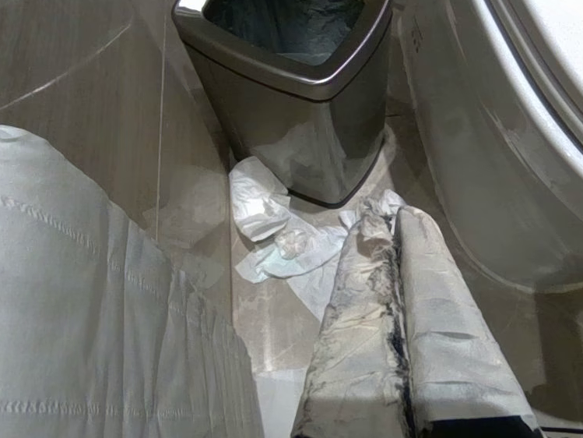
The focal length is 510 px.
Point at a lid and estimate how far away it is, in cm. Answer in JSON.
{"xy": [286, 22], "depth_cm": 64.6}
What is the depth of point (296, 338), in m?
0.725
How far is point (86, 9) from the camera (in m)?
0.405
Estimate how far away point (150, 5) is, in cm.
54.4
